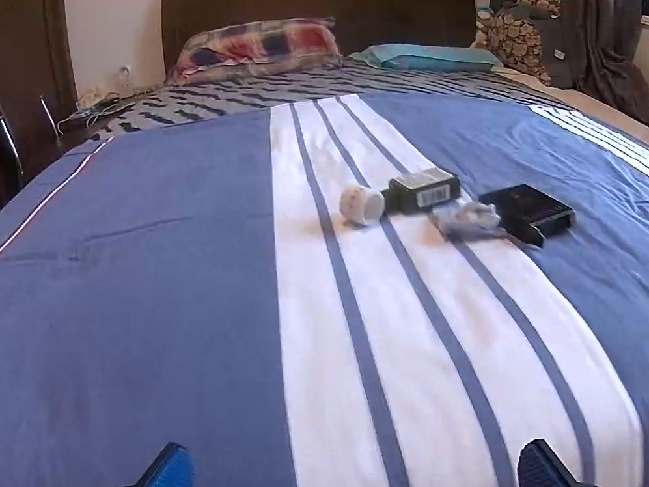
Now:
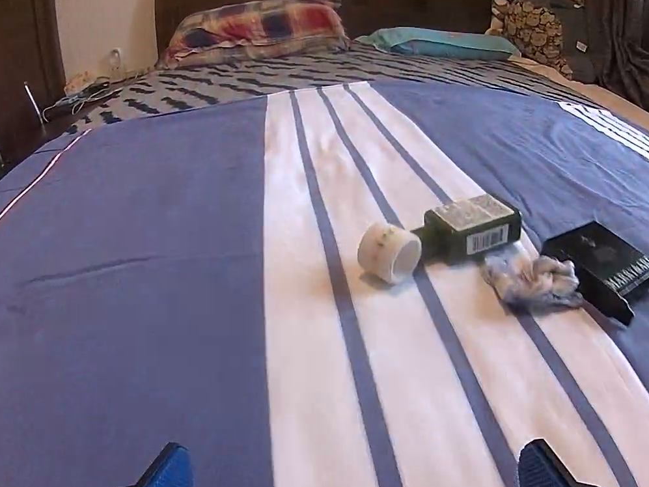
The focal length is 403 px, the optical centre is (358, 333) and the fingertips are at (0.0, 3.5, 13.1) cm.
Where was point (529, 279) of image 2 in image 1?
[460, 216]
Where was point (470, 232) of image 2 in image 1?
[420, 189]
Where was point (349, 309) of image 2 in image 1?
[333, 240]
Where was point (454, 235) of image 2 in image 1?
[408, 192]
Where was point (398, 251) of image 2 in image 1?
[366, 201]
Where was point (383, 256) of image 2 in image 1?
[355, 205]
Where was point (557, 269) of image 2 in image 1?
[481, 208]
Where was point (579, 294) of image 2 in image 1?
[502, 228]
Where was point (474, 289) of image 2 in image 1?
[423, 227]
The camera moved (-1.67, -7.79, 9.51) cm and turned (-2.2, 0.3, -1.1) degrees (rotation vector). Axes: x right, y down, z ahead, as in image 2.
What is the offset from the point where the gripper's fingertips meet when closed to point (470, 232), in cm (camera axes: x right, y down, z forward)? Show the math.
In image 1: (420, 189)
Lens distortion: too large to triangulate
Estimated depth ≈ 24.9 cm
Right of the camera ≈ 7.3 cm
Down from the camera ≈ -6.6 cm
From the fingertips = (right, down, depth) - fingertips = (7.3, -6.6, 24.9) - (0.0, 3.5, 13.1) = (7.3, -10.1, 11.8) cm
Between the fingers? no
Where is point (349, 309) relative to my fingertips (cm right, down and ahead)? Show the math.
In image 1: (333, 240)
Lens distortion: small
Corrected for the turn = (333, 240) rotated by (2.2, -0.3, 1.1) degrees = (333, 223)
Parallax in y = 223 - 309 = -86 px
Pixels from centre = 223 - 333 = -110 px
Depth = (focal length × move down - pixels from centre × move ahead) / parallax = (403 × (-7.79) - (-110) × 9.51) / (-86) = (-3139.37 - (-1046.1)) / (-86) = -2093.27 / (-86) = 24.3 cm
Right of the camera = (x - centre x) × depth / focal length = (349 - 358) × 24.3 / 403 = -0.5 cm
Down from the camera = (y - centre y) × depth / focal length = (309 - 333) × 24.3 / 403 = -1.4 cm
From the fingertips = (right, down, depth) - fingertips = (-0.5, -1.4, 24.3) - (0.0, 3.5, 13.1) = (-0.5, -4.9, 11.2) cm
Between the fingers? no
